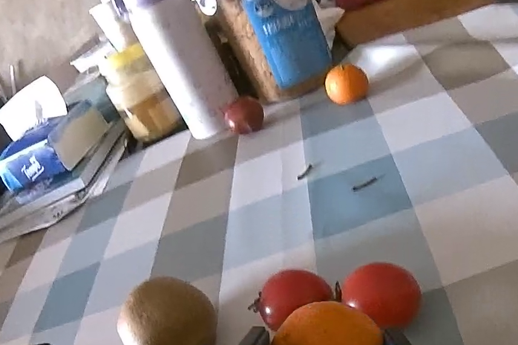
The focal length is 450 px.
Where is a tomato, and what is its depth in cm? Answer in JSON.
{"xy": [381, 289], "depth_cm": 20.0}
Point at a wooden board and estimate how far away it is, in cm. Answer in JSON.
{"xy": [431, 3], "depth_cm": 49.1}
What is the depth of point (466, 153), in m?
0.29
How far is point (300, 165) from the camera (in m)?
0.35
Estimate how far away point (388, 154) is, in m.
0.32
